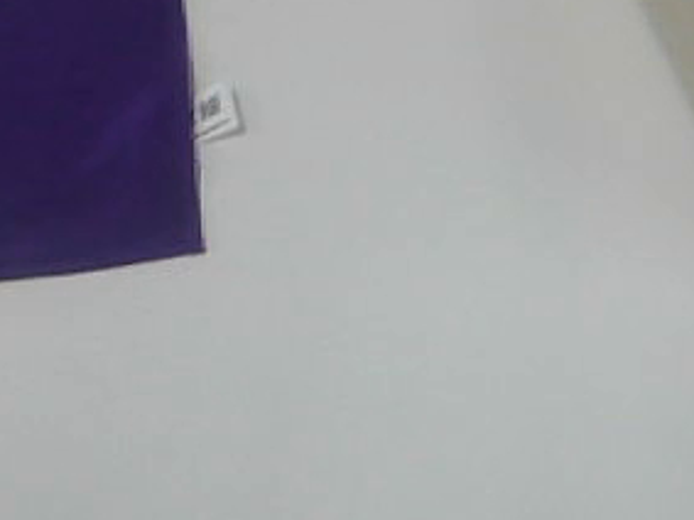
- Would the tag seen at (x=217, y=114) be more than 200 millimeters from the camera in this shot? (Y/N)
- Y
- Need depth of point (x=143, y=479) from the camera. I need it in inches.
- roughly 15.7 inches
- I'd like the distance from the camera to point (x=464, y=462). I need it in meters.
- roughly 0.397 meters
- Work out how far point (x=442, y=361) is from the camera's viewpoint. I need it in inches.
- roughly 16.4 inches
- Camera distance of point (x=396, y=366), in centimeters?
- roughly 41.7 centimeters
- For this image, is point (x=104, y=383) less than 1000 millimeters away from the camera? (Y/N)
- Y
